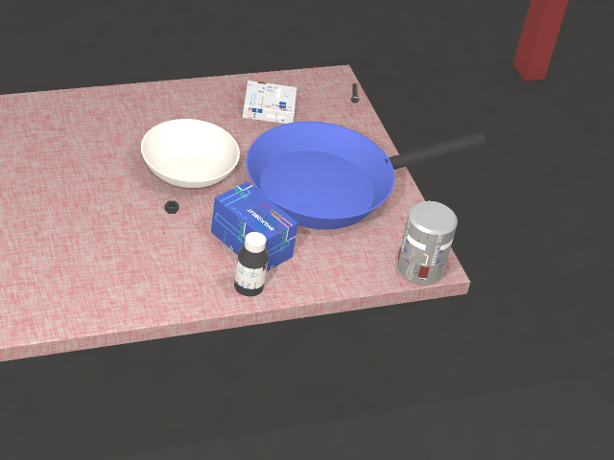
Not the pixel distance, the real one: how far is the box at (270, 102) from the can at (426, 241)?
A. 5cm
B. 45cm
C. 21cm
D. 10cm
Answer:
B
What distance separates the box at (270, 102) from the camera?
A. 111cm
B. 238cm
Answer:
B
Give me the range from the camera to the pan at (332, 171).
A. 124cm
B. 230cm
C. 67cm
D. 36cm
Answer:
B
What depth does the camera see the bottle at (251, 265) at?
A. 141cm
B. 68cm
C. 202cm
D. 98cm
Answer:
C
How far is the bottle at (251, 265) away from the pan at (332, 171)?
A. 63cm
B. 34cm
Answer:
B
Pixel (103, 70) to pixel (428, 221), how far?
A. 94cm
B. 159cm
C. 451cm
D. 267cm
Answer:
B
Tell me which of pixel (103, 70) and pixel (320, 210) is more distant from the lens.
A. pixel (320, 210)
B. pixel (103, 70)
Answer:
B
